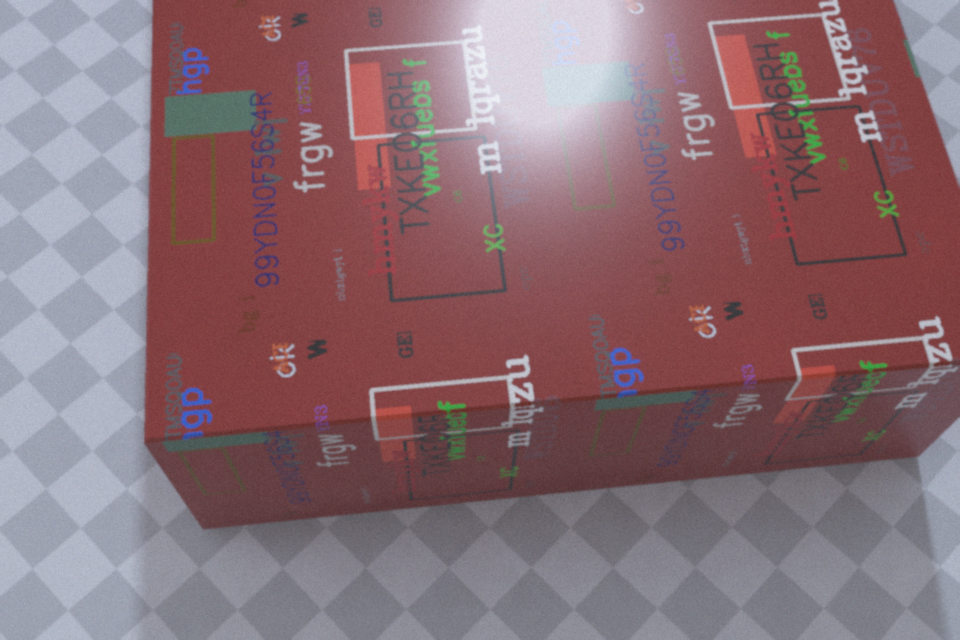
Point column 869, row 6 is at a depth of 30.8 centimeters.
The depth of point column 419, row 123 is 28.8 centimeters.
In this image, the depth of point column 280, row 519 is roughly 30.8 centimeters.
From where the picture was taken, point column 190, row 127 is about 28.7 centimeters away.
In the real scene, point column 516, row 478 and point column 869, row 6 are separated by 15.6 centimeters, point to point.
